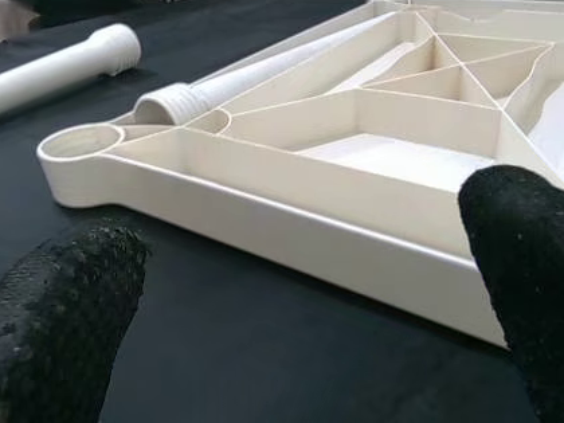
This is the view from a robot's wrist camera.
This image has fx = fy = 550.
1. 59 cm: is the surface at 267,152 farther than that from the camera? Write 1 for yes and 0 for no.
0
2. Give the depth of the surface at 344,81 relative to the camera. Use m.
0.486 m
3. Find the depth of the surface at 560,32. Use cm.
54.1 cm
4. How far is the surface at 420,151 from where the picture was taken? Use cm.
37.2 cm
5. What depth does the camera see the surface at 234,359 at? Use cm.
23.3 cm
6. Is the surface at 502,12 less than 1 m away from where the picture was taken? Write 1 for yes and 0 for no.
1
